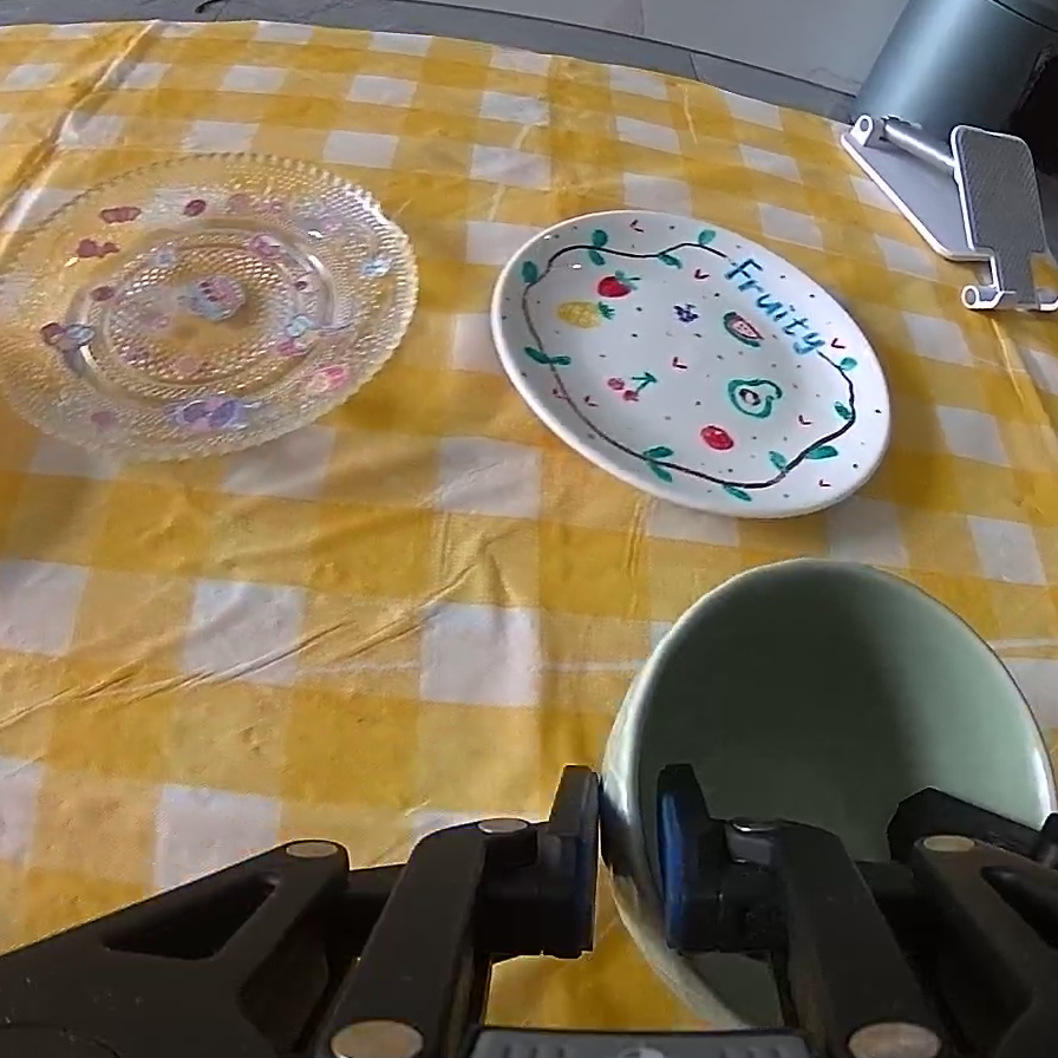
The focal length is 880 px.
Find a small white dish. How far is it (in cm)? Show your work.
Pixel: (664, 341)
Opposite edges: (511, 261), (876, 466)
Apparent size = √((876 − 511)² + (466 − 261)²) = 419 px
Physical size ≈ 14.1 cm
Distance from the camera = focal length × physical size ÷ apparent size = 880 × 14.1 ÷ 419 = 29.6 cm
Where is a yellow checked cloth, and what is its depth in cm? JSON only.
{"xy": [105, 683], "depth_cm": 18.8}
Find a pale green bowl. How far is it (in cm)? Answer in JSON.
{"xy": [814, 693], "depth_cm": 18.5}
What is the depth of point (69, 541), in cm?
20.2
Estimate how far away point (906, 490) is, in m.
0.301
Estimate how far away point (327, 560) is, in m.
0.224
